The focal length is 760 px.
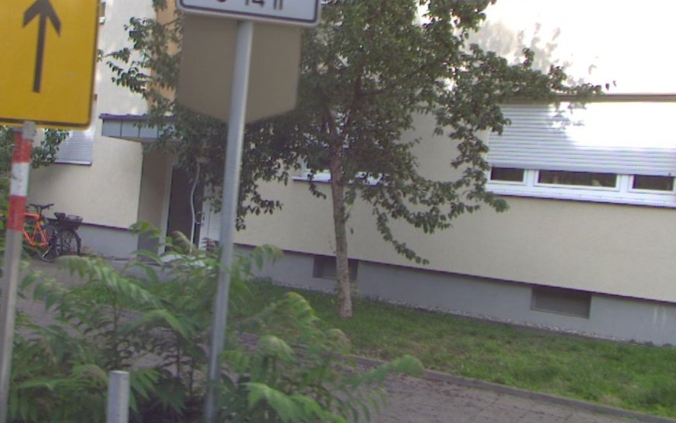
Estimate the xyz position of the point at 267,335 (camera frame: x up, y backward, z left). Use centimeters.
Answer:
(-128, -806, 77)

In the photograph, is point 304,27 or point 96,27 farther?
point 304,27

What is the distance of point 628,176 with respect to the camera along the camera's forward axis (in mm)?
10635

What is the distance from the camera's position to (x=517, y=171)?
1161 cm

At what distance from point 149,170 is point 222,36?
11.8 metres

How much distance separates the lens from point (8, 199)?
14.9 m

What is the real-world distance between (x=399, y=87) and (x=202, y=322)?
3.26 m

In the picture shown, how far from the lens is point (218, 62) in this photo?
306 centimetres

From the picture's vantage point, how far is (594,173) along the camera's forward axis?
36.6ft

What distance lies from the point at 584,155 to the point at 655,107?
999 millimetres

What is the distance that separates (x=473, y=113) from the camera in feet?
22.7

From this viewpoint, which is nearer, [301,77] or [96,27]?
[96,27]

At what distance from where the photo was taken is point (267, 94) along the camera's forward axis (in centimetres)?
308

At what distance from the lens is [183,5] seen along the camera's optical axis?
3008 millimetres

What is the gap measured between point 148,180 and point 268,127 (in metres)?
11.4

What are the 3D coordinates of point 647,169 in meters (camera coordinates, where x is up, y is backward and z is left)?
(0.50, -10.48, -3.91)

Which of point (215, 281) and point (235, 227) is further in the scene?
point (235, 227)

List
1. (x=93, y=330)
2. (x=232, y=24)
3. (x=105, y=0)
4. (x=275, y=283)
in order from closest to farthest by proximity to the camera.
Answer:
(x=105, y=0) → (x=232, y=24) → (x=93, y=330) → (x=275, y=283)

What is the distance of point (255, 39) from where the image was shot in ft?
10.1

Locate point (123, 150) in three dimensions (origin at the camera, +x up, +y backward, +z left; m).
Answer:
(1.16, -14.41, 4.19)

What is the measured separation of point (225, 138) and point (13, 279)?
336 inches

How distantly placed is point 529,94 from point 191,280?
6033 mm

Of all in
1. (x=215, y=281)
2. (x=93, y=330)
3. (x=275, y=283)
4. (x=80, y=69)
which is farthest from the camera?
(x=275, y=283)
